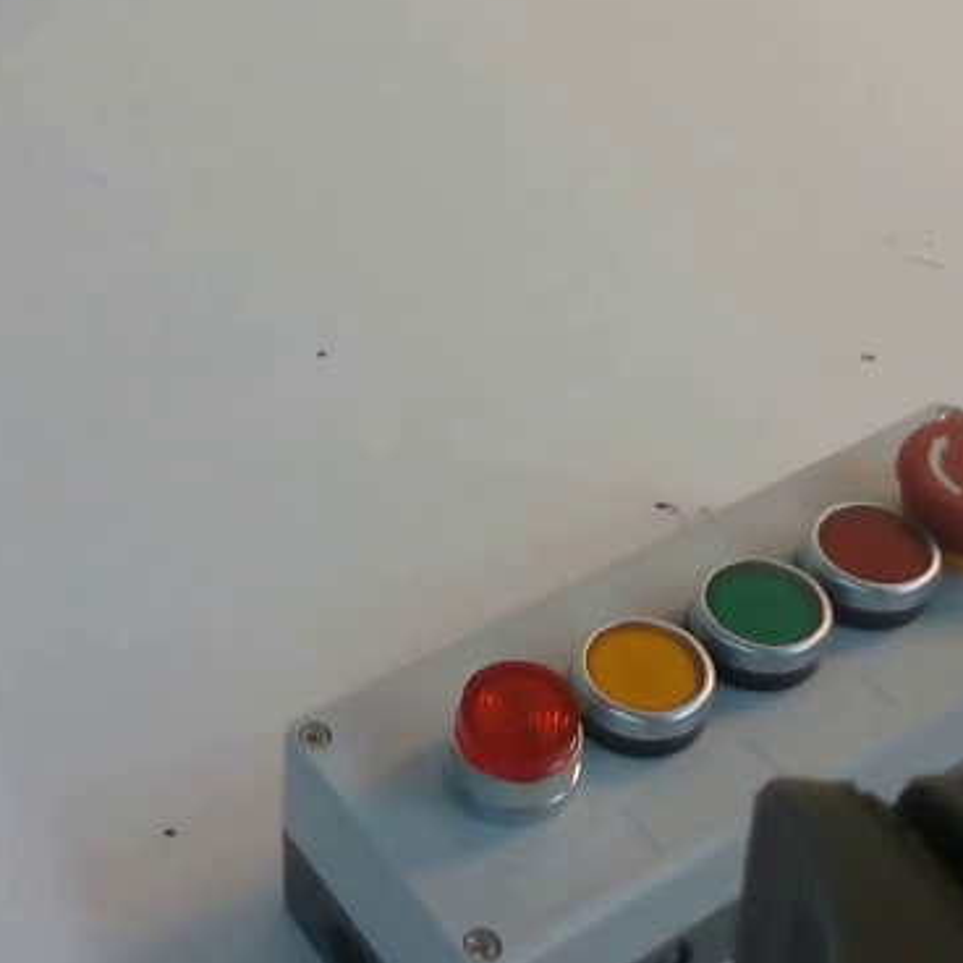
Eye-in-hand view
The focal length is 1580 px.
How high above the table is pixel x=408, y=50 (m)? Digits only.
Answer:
0.000
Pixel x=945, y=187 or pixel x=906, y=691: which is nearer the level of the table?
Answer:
pixel x=945, y=187
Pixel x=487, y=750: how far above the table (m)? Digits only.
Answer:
0.085
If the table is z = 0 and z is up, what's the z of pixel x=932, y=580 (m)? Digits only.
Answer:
0.075
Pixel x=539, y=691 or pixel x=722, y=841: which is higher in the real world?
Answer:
pixel x=539, y=691
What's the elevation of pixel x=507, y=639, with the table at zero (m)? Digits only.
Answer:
0.067
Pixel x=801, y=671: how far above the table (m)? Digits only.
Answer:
0.070
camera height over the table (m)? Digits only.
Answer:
0.335
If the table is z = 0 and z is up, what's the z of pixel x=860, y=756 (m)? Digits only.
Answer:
0.065
